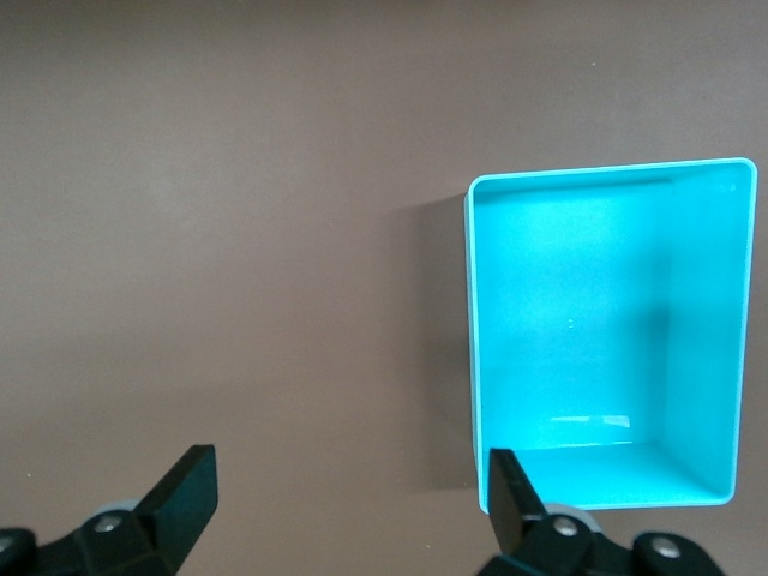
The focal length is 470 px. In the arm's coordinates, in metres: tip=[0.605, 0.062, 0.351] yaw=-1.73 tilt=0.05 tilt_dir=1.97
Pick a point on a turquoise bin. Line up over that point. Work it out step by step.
Turquoise bin: at (609, 273)
Going straight down, the gripper lands at: (388, 298)
Offset right in the picture ~ 0.239 m
Offset up in the picture ~ 0.025 m
Picture right, in the arm's axes = (cos(yaw), sin(yaw)) = (cos(-1.73), sin(-1.73)) = (-0.159, -0.987)
Picture up, in the arm's axes = (-sin(yaw), cos(yaw)) = (0.987, -0.159)
Move = offset right * picture right + offset up * picture up = 0.239 * (-0.159, -0.987) + 0.025 * (0.987, -0.159) = (-0.013, -0.240) m
Goal = tip + move = (0.605, 0.062) + (-0.013, -0.240) = (0.592, -0.178) m
Length of the move = sqrt((-0.013)**2 + (-0.240)**2) = 0.240 m
Already lined up (within 0.02 m)? 0.240 >= 0.02, so no
